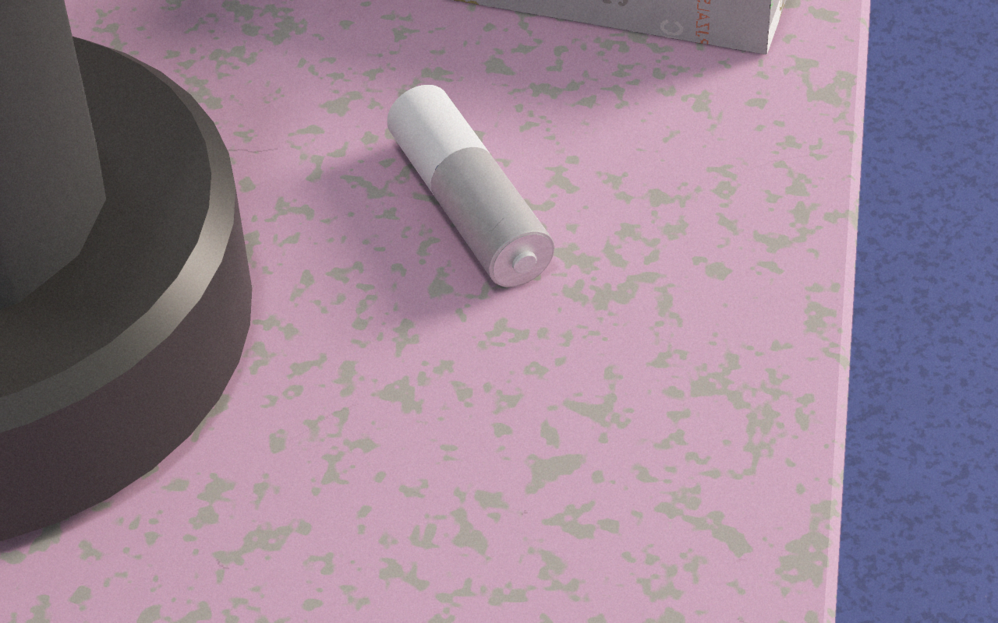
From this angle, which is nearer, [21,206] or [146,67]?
[21,206]

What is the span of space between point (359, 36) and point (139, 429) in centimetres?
13.3

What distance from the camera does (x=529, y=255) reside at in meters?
0.41

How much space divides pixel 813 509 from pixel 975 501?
44.09 inches

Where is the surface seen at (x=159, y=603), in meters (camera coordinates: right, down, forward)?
(-0.059, 0.051, 0.367)

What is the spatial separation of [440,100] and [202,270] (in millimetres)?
80

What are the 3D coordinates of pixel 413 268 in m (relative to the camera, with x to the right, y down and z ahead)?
(-0.017, -0.009, 0.422)

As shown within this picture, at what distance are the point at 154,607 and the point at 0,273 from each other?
64 mm

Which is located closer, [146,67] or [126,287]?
[126,287]

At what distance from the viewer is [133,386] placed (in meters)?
0.37

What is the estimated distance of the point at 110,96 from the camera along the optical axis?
407mm

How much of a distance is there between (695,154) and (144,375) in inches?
5.31

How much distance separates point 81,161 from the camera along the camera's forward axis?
0.37m

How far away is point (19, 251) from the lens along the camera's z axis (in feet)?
1.19

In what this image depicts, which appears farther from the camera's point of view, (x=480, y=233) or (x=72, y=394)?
(x=480, y=233)

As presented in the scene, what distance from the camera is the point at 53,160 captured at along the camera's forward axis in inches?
14.19

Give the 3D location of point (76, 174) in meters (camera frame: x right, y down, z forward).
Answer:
(-0.074, -0.024, 0.371)

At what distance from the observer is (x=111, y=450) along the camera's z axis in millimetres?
372

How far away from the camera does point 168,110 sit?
40.4 centimetres

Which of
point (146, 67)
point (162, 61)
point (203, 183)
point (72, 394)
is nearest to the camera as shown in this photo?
point (72, 394)

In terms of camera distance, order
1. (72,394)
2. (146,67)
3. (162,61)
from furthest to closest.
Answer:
(162,61)
(146,67)
(72,394)

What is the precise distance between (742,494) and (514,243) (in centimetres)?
6.8

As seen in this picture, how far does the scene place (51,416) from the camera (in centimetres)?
35.7
